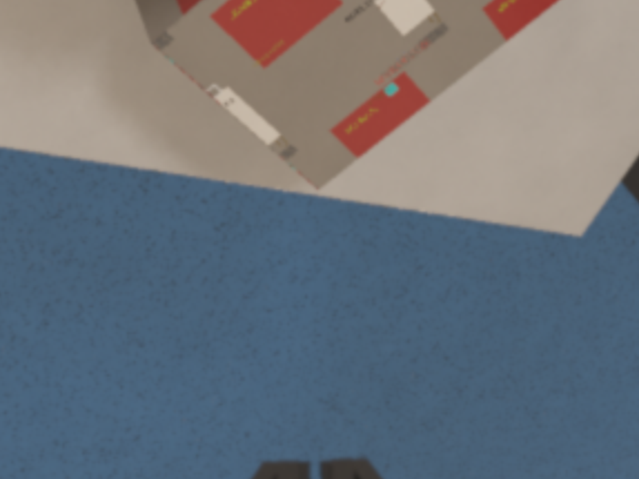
Work out how far the surface at (14, 72) is from the camera's viewpoint. (in centimetres) Format: JSON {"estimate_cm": 47.1}
Guess how far the surface at (63, 72) is from the lens. (in centimetres) Format: JSON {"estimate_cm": 47.8}
How far is the surface at (493, 7) from where the picture was taken in centimetres? Format: JSON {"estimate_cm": 45.9}
the depth at the surface at (617, 105) in centimetres? Format: JSON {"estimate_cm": 61.0}
Can you tell if the surface at (343, 237) is closer to the camera than the surface at (526, 21)? Format: JSON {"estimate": false}
What distance is the surface at (421, 288) from the camera at in centimetres? Format: JSON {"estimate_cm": 186.5}
